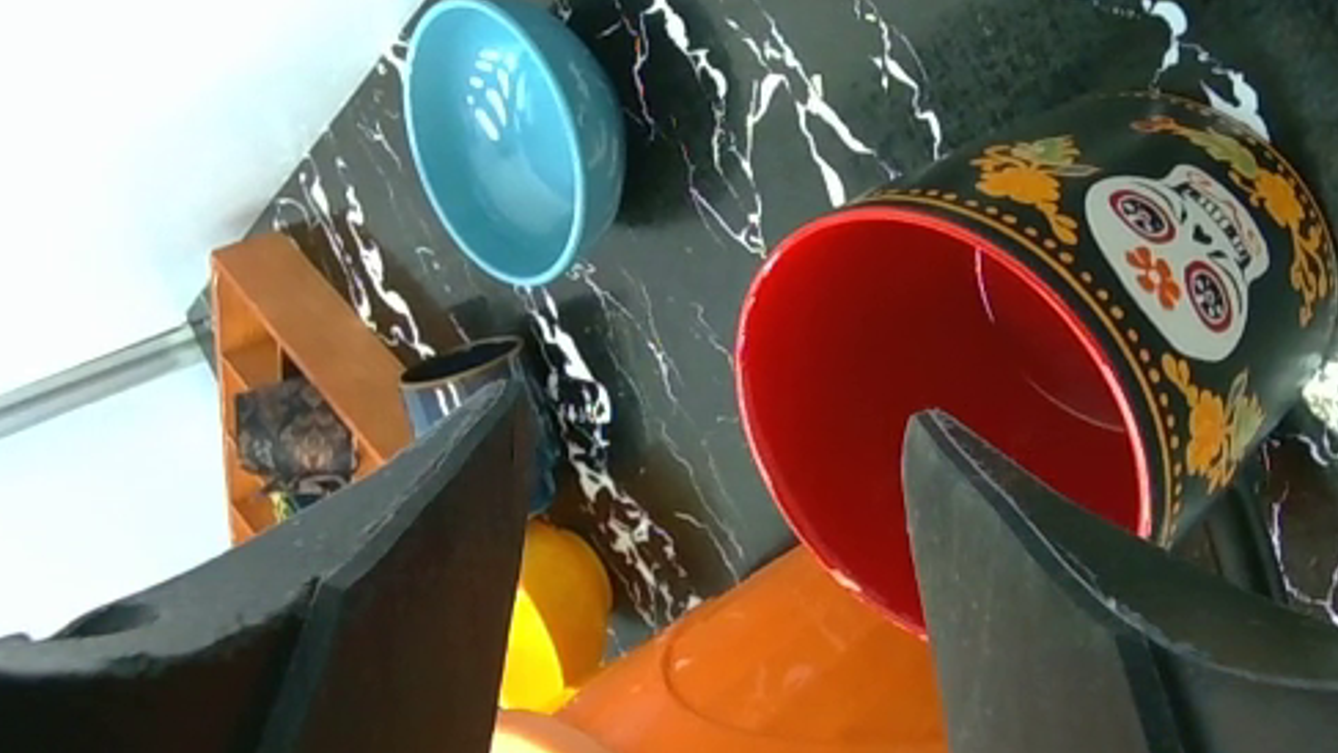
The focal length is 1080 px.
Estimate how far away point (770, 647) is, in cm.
32.1
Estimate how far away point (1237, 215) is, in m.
0.235
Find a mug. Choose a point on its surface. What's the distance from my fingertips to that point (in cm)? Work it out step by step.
Where the fingertips would meet: pixel (704, 424), depth: about 14.9 cm
Mug: pixel (1105, 284), depth: about 19.9 cm
Forward = object depth - fingertip depth = 19.9 - 14.9 = 5.0 cm
Right of the fingertips: about 7.4 cm
Down from the fingertips: about -1.9 cm
Distance = sqrt(forward^2 + right^2 + down^2) = sqrt(5.0^2 + 7.4^2 + (-1.9)^2) = 9.1 cm
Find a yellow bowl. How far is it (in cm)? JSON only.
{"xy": [561, 581], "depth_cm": 53.2}
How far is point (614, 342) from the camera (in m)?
0.489
